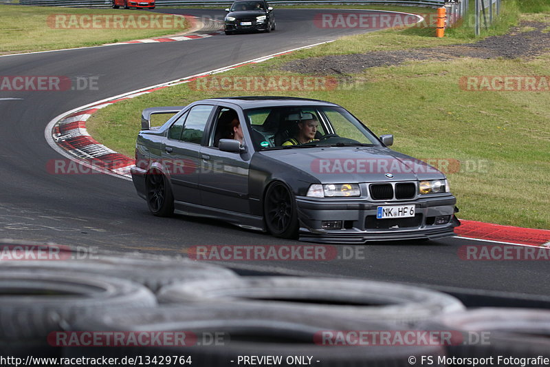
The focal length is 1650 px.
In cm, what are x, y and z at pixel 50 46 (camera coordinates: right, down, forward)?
(-837, -510, 6166)

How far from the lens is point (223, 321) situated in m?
5.91

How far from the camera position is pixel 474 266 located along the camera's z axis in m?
15.2

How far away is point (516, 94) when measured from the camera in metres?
43.8

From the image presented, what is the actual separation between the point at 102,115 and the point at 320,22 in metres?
41.5

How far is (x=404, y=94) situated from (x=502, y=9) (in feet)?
85.9

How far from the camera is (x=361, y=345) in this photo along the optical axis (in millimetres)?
5613

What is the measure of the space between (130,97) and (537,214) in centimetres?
2092

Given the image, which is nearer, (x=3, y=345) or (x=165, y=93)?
(x=3, y=345)

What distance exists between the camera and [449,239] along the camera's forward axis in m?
18.0

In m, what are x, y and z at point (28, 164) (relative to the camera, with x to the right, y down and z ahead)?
(-3.97, -0.31, 26.62)

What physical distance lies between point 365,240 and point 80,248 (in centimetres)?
755

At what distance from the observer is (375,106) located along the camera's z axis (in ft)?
132

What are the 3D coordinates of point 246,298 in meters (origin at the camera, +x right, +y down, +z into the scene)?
(-0.12, 0.49, 7.02)

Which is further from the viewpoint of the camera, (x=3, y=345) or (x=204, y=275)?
(x=204, y=275)

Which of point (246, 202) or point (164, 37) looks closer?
point (246, 202)

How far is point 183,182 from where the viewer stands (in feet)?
62.8

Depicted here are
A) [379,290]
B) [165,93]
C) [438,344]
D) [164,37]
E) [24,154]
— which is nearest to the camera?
[438,344]

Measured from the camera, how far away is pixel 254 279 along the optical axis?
7441 mm

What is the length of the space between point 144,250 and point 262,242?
168 cm

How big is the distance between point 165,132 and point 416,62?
2908 cm

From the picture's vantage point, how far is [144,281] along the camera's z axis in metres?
7.25

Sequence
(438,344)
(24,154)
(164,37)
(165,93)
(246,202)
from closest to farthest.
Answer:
(438,344) → (246,202) → (24,154) → (165,93) → (164,37)
